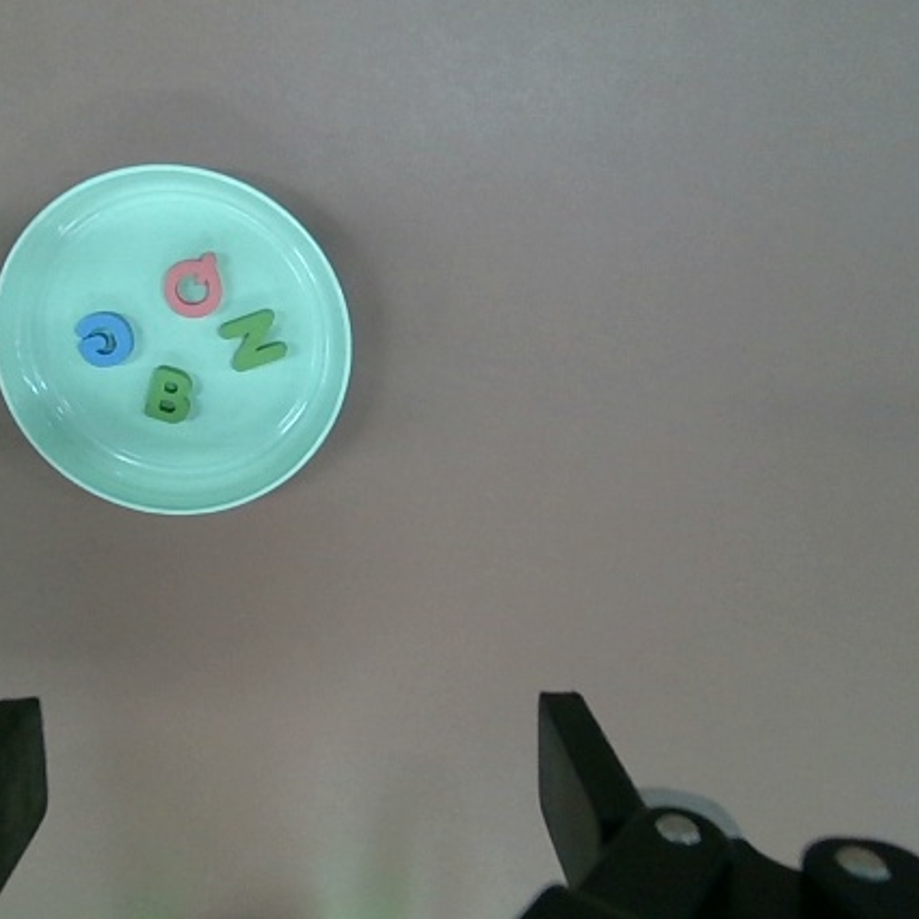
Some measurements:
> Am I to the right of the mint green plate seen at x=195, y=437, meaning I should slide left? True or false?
true
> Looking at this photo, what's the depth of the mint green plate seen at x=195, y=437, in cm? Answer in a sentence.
The distance from the camera to the mint green plate seen at x=195, y=437 comes out to 50.1 centimetres.
